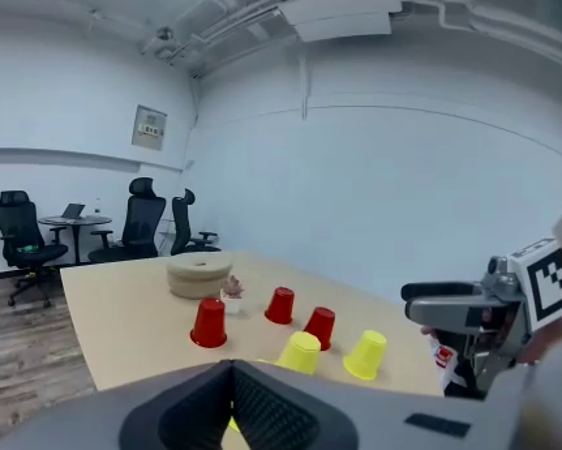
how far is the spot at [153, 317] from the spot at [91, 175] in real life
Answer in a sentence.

In the real scene, the spot at [91, 175] and the spot at [153, 317] are separated by 2.50 meters, point to point.

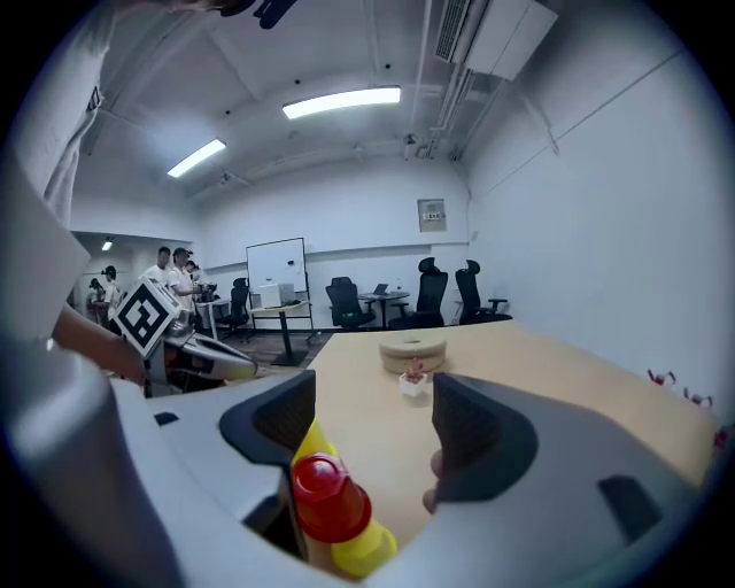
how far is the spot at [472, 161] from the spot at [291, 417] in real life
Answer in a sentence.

In the real scene, the spot at [291, 417] and the spot at [472, 161] are separated by 3.35 meters, point to point.

